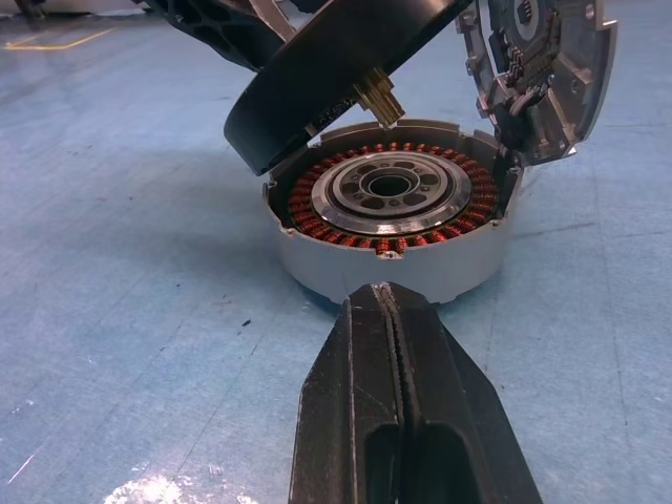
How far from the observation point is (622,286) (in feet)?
0.479

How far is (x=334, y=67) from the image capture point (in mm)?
105

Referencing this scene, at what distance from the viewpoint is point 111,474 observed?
0.385 feet

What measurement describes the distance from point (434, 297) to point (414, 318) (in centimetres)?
5.4

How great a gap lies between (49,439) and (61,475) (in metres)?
0.014

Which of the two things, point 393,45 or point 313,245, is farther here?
point 313,245

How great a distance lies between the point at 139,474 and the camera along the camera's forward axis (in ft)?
0.383

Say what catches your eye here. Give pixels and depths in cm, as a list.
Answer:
- rotor (336, 78): 10.6 cm
- motor housing (391, 258): 12.2 cm

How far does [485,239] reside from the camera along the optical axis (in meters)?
0.124

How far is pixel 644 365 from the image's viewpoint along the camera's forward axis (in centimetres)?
12.2

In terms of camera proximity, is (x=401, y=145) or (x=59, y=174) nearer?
(x=401, y=145)

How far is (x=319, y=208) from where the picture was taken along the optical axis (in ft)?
0.484

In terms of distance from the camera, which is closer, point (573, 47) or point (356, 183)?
point (573, 47)

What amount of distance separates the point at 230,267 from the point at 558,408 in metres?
0.129

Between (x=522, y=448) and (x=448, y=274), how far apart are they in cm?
5.0

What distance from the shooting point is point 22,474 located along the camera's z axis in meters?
0.120

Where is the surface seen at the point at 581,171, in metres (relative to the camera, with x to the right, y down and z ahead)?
(0.121, -0.040, 0.201)

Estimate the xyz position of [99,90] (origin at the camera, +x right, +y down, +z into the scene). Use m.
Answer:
(-0.229, -0.160, 0.401)
